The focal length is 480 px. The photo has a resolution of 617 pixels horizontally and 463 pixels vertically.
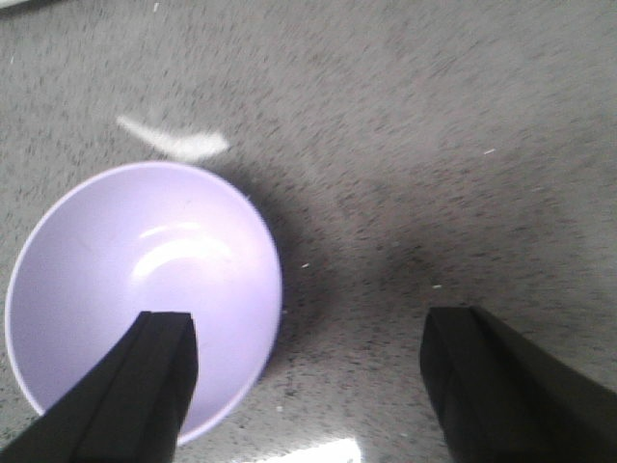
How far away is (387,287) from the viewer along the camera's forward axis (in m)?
0.26

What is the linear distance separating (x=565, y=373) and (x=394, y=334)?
179 millimetres

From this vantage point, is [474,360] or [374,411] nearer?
[474,360]

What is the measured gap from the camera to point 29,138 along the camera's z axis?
323 mm

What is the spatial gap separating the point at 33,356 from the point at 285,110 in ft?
0.62

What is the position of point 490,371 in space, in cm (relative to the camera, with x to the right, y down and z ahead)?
(3.4, 2.9, 9.0)

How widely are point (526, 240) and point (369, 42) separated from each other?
0.505ft

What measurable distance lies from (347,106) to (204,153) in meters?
0.09

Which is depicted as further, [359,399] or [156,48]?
[156,48]

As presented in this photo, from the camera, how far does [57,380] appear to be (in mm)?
223

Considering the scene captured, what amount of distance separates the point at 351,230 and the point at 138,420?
20.6cm

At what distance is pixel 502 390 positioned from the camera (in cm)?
8.5

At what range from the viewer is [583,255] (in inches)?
10.00

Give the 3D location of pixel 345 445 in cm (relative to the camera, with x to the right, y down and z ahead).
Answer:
(1.9, 11.8, 24.6)

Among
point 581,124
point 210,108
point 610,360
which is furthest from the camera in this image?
point 210,108

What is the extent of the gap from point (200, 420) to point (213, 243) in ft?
0.30

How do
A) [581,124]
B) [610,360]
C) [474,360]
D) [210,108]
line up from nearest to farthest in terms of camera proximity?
[474,360] → [610,360] → [581,124] → [210,108]

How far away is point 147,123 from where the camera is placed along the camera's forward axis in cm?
31.1

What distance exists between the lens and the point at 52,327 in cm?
23.3

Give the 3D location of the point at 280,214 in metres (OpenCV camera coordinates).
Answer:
(-0.017, 0.000, 0.281)

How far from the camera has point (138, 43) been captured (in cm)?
33.1

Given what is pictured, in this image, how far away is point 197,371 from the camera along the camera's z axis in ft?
0.38

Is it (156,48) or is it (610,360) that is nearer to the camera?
(610,360)
